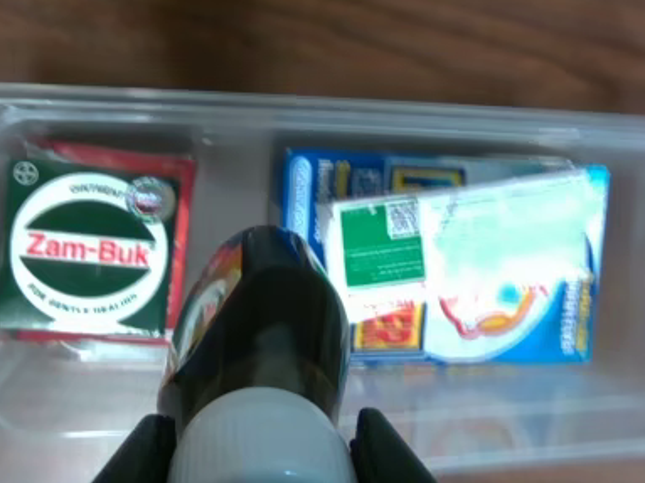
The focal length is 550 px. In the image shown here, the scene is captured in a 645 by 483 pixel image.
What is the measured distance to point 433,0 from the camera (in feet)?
0.95

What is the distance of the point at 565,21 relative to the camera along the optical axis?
12.39 inches

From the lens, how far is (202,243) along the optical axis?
0.27 meters

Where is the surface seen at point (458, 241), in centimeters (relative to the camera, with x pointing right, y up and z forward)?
(5.7, 0.0, 24.3)

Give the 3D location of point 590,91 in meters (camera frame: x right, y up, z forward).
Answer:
(0.147, 0.083, 0.326)

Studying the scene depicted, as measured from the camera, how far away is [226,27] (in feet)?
0.85

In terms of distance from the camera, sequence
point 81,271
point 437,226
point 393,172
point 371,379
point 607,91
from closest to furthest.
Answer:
point 81,271
point 437,226
point 393,172
point 371,379
point 607,91

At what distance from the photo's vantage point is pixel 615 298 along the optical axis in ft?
1.12

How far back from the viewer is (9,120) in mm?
150

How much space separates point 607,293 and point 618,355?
0.122 ft

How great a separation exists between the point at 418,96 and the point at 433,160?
0.04 m

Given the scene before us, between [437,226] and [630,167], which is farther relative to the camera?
[630,167]

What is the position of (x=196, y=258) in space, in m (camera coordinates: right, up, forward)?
(-0.063, -0.008, 0.265)

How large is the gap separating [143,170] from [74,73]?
0.257 ft

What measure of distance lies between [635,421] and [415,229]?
15.3 cm

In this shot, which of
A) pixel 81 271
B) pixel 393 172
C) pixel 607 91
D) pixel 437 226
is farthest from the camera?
pixel 607 91

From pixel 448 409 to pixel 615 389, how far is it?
0.09 m

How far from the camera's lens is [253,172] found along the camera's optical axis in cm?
27.0

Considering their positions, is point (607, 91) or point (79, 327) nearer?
point (79, 327)

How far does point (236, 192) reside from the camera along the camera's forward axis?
0.880 ft

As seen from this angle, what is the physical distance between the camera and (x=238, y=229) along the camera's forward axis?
0.27 metres

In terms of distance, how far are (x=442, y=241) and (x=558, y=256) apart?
6.2cm

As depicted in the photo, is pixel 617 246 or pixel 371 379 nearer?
pixel 371 379
